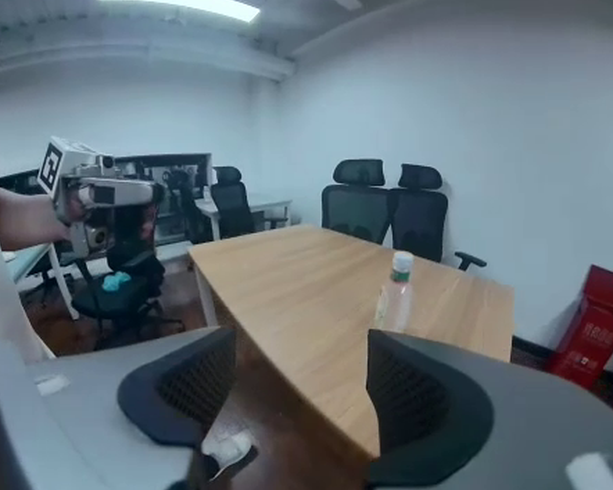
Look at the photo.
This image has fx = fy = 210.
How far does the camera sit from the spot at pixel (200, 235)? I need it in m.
1.64

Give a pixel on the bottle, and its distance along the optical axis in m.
(397, 292), 0.37 m

